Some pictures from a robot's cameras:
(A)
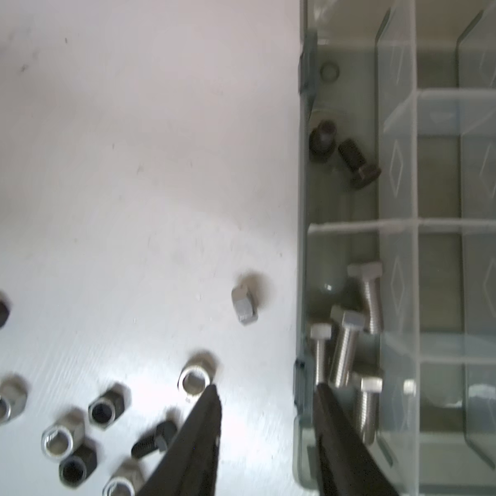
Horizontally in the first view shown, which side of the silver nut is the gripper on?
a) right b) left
a) right
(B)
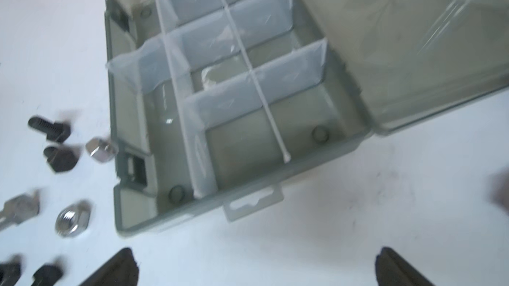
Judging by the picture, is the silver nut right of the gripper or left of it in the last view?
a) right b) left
b) left
